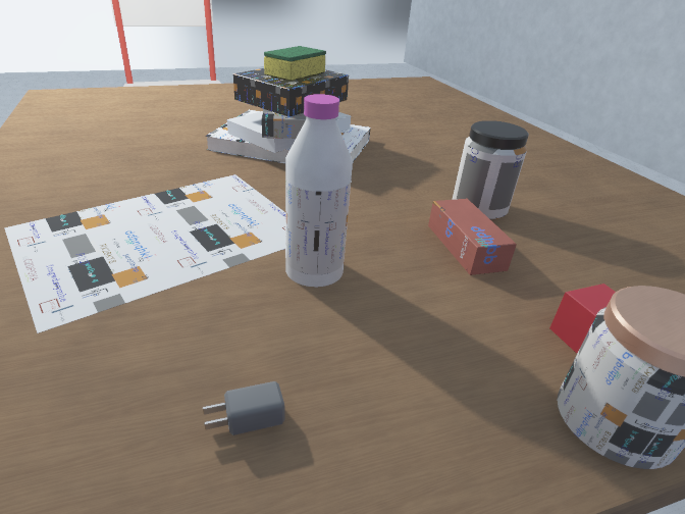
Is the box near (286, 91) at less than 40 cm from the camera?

No

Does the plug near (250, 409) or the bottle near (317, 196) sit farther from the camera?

bottle

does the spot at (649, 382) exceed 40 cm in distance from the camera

No

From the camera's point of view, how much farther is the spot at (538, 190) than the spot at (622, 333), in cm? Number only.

41

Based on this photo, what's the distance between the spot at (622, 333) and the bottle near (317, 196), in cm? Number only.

25

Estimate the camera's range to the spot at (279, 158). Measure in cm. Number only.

72

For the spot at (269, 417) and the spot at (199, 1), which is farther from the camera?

spot at (199, 1)

